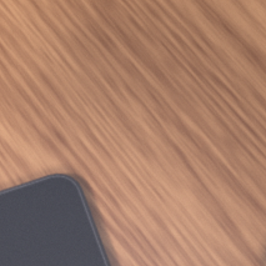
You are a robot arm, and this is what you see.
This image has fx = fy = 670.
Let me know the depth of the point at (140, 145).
28.4 cm
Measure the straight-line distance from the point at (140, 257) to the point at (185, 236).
2.0 cm
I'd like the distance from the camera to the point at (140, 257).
26.5 cm
